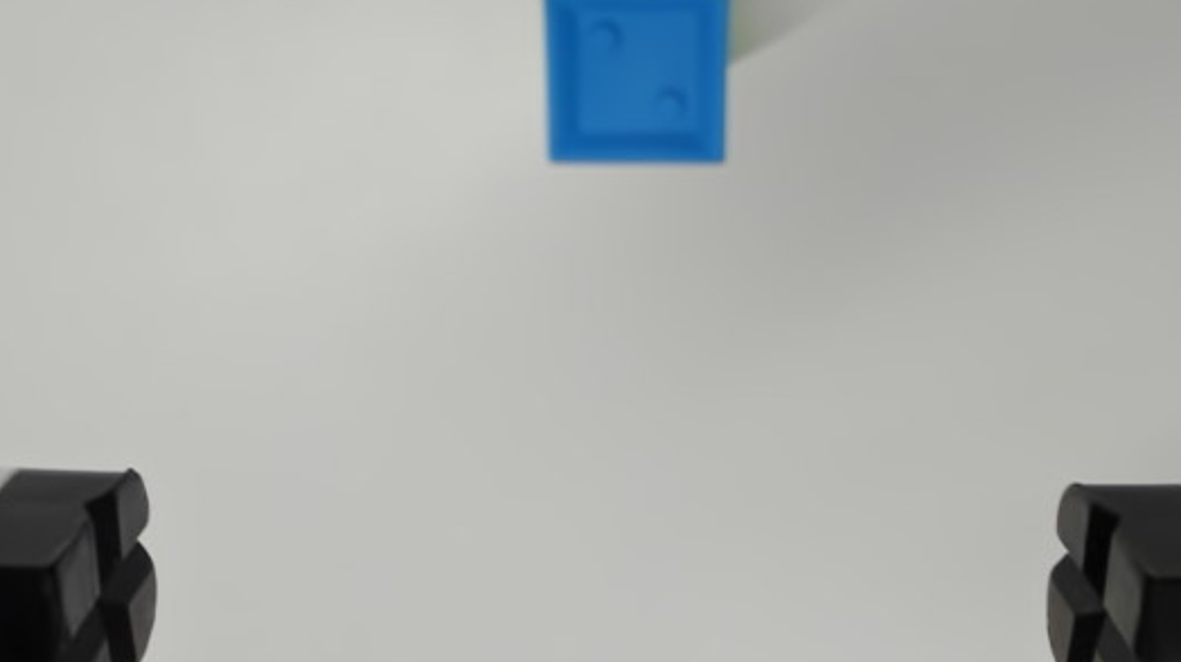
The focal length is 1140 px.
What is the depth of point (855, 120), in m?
0.44
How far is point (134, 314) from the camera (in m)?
0.47
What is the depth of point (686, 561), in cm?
50.5
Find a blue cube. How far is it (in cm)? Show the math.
Position in the image: (636, 28)
Opposite edges: (548, 61), (726, 61)
Size in pixels = 726 − 548 = 178 px
True size ≈ 5.1 cm
Depth = focal length × true size ÷ size in pixels = 1140 × 5.1 ÷ 178 = 32.7 cm
